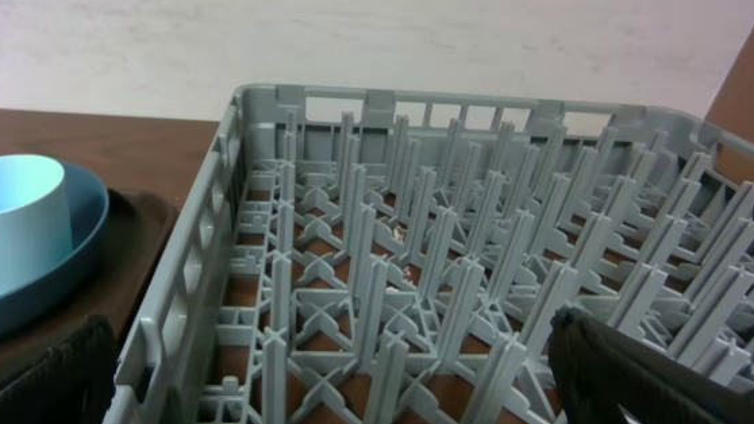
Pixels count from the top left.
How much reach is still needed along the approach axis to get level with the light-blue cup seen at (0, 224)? Depth-wise, along the approach, the light-blue cup seen at (0, 224) lies in front of the fingers by 15.5 centimeters.
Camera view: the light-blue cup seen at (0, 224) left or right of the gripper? With the gripper as reference, the light-blue cup seen at (0, 224) sits to the left.
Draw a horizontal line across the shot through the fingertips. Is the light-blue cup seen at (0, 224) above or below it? The light-blue cup seen at (0, 224) appears above the fingertips in the shot.
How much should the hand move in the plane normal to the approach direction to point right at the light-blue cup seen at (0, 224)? The in-plane displacement from the gripper axis to the light-blue cup seen at (0, 224) amounts to 19.4 centimeters to the left and 5.7 centimeters down.
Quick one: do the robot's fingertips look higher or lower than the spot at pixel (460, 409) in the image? The robot's fingertips are higher in the image.
